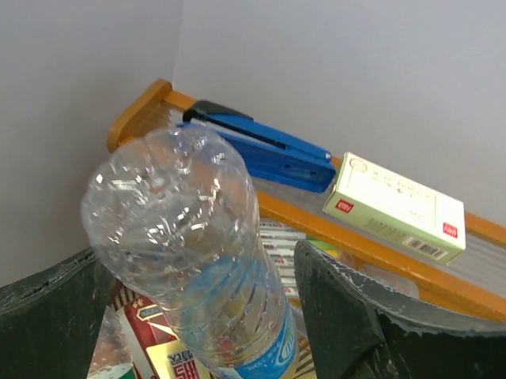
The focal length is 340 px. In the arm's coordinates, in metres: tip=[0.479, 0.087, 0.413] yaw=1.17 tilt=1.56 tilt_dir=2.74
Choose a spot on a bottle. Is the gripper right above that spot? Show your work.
Bottle: pixel (170, 216)
Spot straight below the gripper: (179, 331)
Offset right in the image ≈ -0.016 m
Offset up in the image ≈ -0.018 m (as if seen from straight overhead; perspective puts the point's pixel above the landing spot)
Image right, in the arm's axes = (cos(yaw), sin(yaw)) = (cos(1.17), sin(1.17)) = (0.390, 0.921)
Image up, in the arm's axes = (-sin(yaw), cos(yaw)) = (-0.921, 0.390)
Move = offset right · image right + offset up · image up = -0.016 · (0.390, 0.921) + (-0.018) · (-0.921, 0.390) = (0.010, -0.022) m
New position = tip + move = (0.479, 0.087) + (0.010, -0.022) = (0.489, 0.065) m
Distance to move = √(0.010² + (-0.022)²) = 0.024 m
Lined up (within 0.02 m)? 0.024 ≥ 0.02, so no
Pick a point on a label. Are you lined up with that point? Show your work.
Label: pixel (268, 362)
Spot straight below the gripper: (179, 331)
Offset right in the image ≈ 0.038 m
Offset up in the image ≈ -0.035 m
Image right, in the arm's axes = (cos(yaw), sin(yaw)) = (cos(1.17), sin(1.17)) = (0.390, 0.921)
Image up, in the arm's axes = (-sin(yaw), cos(yaw)) = (-0.921, 0.390)
Move = offset right · image right + offset up · image up = 0.038 · (0.390, 0.921) + (-0.035) · (-0.921, 0.390) = (0.047, 0.021) m
New position = tip + move = (0.479, 0.087) + (0.047, 0.021) = (0.526, 0.108) m
Distance to move = √(0.047² + 0.021²) = 0.051 m
Lined up (within 0.02 m)? 0.051 ≥ 0.02, so no
